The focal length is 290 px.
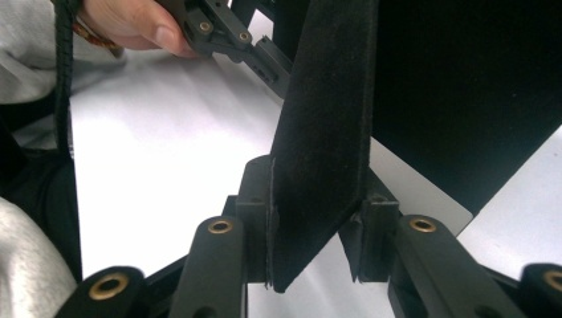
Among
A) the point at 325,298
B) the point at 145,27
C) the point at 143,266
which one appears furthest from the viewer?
the point at 145,27

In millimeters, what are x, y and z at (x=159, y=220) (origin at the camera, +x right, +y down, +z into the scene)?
(-70, 36, 167)

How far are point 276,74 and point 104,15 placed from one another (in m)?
0.134

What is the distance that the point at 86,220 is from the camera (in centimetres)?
17.4

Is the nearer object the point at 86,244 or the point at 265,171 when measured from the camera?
the point at 265,171

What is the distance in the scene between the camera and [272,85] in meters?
0.182

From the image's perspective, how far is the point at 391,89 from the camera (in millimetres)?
154

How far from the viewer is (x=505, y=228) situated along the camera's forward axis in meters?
0.139

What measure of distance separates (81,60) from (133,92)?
0.323 ft

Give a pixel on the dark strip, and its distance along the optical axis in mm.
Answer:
(325,133), 79 mm

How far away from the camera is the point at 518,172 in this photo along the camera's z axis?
0.510 feet

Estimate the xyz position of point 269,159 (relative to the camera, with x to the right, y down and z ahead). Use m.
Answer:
(-0.004, 0.000, 0.100)

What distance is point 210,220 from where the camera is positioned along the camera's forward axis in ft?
0.231

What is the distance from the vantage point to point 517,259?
13.0cm

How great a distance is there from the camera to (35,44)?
9.09 inches

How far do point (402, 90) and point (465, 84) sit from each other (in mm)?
32

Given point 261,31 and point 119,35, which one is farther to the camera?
point 261,31

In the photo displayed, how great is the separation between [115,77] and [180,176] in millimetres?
150
